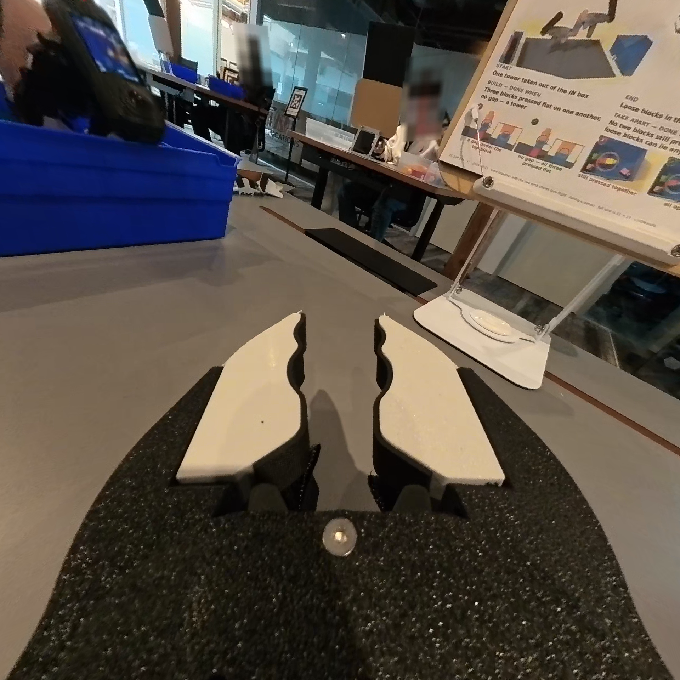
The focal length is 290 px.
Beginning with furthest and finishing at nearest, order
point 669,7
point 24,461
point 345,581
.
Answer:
point 669,7 > point 24,461 > point 345,581

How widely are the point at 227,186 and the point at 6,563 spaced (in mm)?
371

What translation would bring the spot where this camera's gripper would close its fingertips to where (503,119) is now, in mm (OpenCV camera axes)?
(186, -240, 181)

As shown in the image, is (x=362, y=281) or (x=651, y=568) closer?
(x=651, y=568)

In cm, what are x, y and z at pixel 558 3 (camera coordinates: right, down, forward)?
(22.4, -34.4, 29.2)

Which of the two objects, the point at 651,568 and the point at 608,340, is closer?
the point at 651,568

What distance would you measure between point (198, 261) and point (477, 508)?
0.36 meters

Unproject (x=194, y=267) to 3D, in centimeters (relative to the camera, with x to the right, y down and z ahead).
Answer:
(-16.3, -8.1, 32.0)

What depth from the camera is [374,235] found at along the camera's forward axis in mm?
2321

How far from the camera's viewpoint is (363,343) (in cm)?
29.7

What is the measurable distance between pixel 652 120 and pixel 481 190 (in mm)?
156

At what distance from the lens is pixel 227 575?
4.4 centimetres

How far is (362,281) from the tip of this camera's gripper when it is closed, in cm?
29.6

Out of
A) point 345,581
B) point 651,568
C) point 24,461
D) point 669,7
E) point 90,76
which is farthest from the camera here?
point 669,7

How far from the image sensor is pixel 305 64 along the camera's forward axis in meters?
4.17

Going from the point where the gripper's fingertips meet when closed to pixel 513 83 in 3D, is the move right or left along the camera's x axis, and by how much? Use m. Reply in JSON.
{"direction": "right", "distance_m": 0.192}

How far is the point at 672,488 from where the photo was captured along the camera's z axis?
253mm

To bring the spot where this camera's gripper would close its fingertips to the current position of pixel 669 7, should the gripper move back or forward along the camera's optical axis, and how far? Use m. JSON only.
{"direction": "forward", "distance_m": 0.120}

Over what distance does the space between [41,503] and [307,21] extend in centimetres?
592.5

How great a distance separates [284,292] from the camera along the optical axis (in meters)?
0.33

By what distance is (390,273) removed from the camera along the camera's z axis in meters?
0.48

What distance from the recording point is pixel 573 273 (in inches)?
119.34

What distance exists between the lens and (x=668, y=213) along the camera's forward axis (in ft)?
0.92

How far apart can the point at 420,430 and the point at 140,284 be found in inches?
11.62

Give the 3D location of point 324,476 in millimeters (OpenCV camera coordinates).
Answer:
(-9, 82, 172)

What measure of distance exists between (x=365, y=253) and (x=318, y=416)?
1.319 ft

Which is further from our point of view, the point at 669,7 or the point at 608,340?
the point at 608,340
